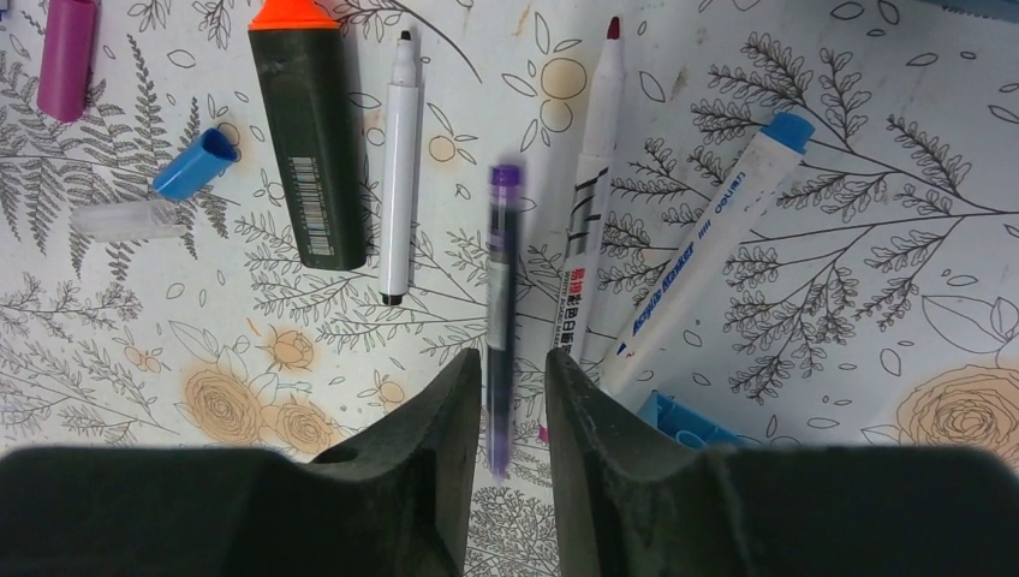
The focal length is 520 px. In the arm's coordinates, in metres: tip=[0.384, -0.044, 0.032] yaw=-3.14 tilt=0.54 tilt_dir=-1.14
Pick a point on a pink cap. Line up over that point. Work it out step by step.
Pink cap: pixel (72, 89)
Spot straight below the gripper: (533, 316)
Offset right in the picture ≈ -0.160 m
Offset up in the picture ≈ 0.072 m
Picture right, in the arm's axes = (cos(yaw), sin(yaw)) = (cos(-3.14), sin(-3.14)) = (-1.000, -0.002)
Picture up, in the arm's axes = (-sin(yaw), cos(yaw)) = (0.002, -1.000)
Move = offset right × picture right + offset up × picture up = -0.160 × (-1.000, -0.002) + 0.072 × (0.002, -1.000) = (0.160, -0.072) m
Target = tip + move = (0.384, -0.044) + (0.160, -0.072) = (0.544, -0.116) m
Length of the move = √(0.160² + (-0.072)²) = 0.175 m
Lined up before moving (within 0.02 m)? 0.175 ≥ 0.02, so no
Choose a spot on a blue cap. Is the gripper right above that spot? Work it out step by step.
Blue cap: pixel (791, 129)
Spot straight below the gripper: (533, 316)
Offset right in the picture ≈ 0.067 m
Offset up in the picture ≈ 0.062 m
Picture right, in the arm's axes = (cos(yaw), sin(yaw)) = (cos(-3.14), sin(-3.14)) = (-1.000, -0.002)
Picture up, in the arm's axes = (-sin(yaw), cos(yaw)) = (0.002, -1.000)
Move = offset right × picture right + offset up × picture up = 0.067 × (-1.000, -0.002) + 0.062 × (0.002, -1.000) = (-0.067, -0.062) m
Target = tip + move = (0.384, -0.044) + (-0.067, -0.062) = (0.317, -0.106) m
Length of the move = √((-0.067)² + (-0.062)²) = 0.091 m
Lined up (within 0.02 m)? 0.091 ≥ 0.02, so no
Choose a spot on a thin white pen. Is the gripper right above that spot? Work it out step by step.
Thin white pen: pixel (401, 107)
Spot straight below the gripper: (533, 316)
Offset right in the picture ≈ -0.038 m
Offset up in the picture ≈ 0.066 m
Picture right, in the arm's axes = (cos(yaw), sin(yaw)) = (cos(-3.14), sin(-3.14)) = (-1.000, -0.002)
Picture up, in the arm's axes = (-sin(yaw), cos(yaw)) = (0.002, -1.000)
Move = offset right × picture right + offset up × picture up = -0.038 × (-1.000, -0.002) + 0.066 × (0.002, -1.000) = (0.038, -0.066) m
Target = tip + move = (0.384, -0.044) + (0.038, -0.066) = (0.422, -0.110) m
Length of the move = √(0.038² + (-0.066)²) = 0.076 m
Lined up (within 0.02 m)? 0.076 ≥ 0.02, so no
